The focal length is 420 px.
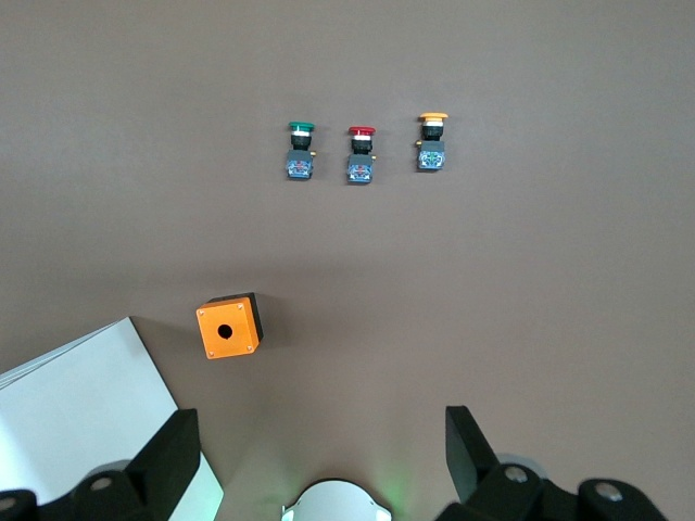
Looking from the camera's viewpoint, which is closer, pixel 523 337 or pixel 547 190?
pixel 547 190

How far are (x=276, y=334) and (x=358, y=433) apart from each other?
21.9 centimetres

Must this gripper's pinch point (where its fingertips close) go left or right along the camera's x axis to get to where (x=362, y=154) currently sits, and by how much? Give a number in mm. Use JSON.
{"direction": "right", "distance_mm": 28}

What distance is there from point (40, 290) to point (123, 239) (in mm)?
169

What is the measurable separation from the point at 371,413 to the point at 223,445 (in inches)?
10.36

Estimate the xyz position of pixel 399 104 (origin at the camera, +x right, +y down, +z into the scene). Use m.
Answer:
(0.071, -0.228, 0.607)

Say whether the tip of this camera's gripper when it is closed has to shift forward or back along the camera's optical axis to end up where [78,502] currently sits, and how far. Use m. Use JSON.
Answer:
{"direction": "back", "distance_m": 0.065}

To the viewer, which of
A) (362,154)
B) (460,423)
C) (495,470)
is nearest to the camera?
(495,470)

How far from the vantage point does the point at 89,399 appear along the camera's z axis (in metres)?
0.522

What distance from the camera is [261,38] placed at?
0.596m

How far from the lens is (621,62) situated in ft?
1.917

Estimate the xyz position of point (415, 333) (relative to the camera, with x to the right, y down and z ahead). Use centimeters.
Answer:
(10.4, 11.4, 66.9)

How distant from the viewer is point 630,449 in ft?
2.278

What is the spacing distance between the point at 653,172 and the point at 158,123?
735mm

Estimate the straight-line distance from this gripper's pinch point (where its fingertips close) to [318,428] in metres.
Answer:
0.587

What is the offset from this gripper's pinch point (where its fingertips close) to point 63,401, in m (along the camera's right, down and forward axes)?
(-0.322, 0.102, 0.319)

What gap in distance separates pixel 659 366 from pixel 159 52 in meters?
0.907

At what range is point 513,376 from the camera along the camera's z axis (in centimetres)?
67.7

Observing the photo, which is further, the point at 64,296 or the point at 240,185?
the point at 64,296

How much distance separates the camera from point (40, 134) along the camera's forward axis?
0.631 m

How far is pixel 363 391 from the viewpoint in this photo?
27.19 inches

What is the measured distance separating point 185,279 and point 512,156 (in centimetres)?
53.4

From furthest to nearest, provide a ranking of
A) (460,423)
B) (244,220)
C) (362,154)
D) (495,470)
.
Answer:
(244,220) → (362,154) → (460,423) → (495,470)

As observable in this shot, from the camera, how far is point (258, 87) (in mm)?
608

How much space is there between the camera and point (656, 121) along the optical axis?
59.7cm

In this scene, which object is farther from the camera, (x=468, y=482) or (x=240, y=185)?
(x=240, y=185)

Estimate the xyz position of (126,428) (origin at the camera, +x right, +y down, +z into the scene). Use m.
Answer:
(-0.303, 0.226, 0.566)
